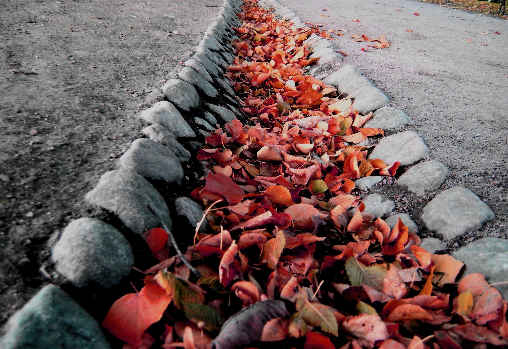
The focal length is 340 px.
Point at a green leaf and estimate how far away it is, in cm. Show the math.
Pixel: (366, 273)
Edges: (345, 267), (384, 280)
Apparent size = sqrt((384 - 345)^2 + (280 - 267)^2) = 41 px
Real size ≈ 8.0 cm
Depth = focal length * real size / apparent size = 340 * 8.0 / 41 = 66.3 cm
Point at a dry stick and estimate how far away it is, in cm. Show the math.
Pixel: (175, 245)
Edges: (149, 204), (197, 277)
Apparent size = sqrt((197 - 149)^2 + (277 - 204)^2) = 87 px
Real size ≈ 14.9 cm
Depth = focal length * real size / apparent size = 340 * 14.9 / 87 = 58.2 cm
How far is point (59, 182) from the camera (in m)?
0.63
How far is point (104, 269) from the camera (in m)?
0.52
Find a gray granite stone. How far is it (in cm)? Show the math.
Pixel: (130, 200)
Edges: (98, 183), (170, 222)
Apparent size = sqrt((170 - 98)^2 + (222 - 183)^2) = 82 px
Real size ≈ 15.0 cm
Depth = focal length * real size / apparent size = 340 * 15.0 / 82 = 62.2 cm
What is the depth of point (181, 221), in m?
0.69
